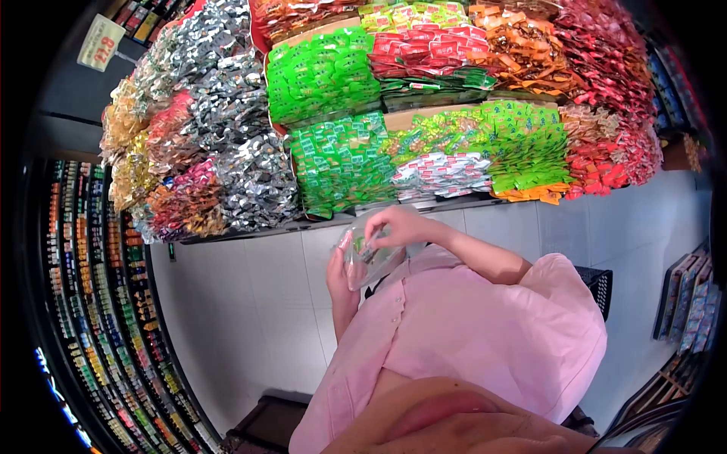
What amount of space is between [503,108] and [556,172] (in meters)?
0.27

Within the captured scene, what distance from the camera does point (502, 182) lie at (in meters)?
0.61

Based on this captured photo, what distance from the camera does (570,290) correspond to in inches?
7.44

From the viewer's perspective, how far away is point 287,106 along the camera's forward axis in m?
0.51

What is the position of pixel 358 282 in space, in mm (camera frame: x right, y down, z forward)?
(-31, 104, 477)

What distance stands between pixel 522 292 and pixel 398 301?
0.22 m

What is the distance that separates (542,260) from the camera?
1.022 ft

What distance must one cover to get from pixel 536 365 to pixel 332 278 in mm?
383

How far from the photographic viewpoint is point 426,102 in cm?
57.8

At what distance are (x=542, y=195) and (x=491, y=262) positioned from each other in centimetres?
43.4

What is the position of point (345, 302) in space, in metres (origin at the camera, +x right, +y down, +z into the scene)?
(-0.057, 0.145, 0.463)

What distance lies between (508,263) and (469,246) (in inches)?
3.47

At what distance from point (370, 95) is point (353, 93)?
41 mm

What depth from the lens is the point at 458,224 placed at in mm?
1706

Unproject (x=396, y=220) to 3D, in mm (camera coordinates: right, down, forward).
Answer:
(46, -24, 450)

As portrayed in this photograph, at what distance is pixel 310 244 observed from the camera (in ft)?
6.22

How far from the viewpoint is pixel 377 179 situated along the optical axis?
0.66m

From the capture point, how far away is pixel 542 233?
1.58m
